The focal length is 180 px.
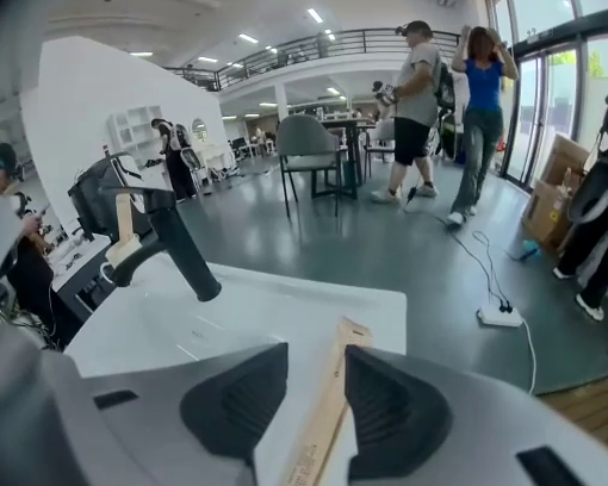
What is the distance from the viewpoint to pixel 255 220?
1690 mm

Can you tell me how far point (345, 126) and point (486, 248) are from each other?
1524 mm

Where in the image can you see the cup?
[122,253]

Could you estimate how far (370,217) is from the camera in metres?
1.417

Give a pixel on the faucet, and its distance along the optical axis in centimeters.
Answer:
(166,248), 21.4 centimeters

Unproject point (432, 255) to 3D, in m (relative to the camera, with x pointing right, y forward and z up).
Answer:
(0.793, 0.951, -0.068)

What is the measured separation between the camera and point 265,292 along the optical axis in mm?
270

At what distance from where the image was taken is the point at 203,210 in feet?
7.493

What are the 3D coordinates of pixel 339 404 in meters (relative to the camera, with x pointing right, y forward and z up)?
(0.030, 0.127, -0.150)

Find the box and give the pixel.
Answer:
[317, 449]

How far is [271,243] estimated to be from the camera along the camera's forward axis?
132.3 cm

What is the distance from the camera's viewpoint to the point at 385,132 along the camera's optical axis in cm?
201.3

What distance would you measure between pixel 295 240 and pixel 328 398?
46.64 inches

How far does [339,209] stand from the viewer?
1622 mm

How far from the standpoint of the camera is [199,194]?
3094 millimetres

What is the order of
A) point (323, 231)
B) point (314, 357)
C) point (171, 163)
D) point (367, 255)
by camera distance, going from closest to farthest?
point (314, 357) < point (367, 255) < point (323, 231) < point (171, 163)

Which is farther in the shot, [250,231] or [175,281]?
[250,231]

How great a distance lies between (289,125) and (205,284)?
1.193 meters

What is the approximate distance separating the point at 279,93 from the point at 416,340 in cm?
658.8

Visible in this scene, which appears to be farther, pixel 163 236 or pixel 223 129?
pixel 223 129
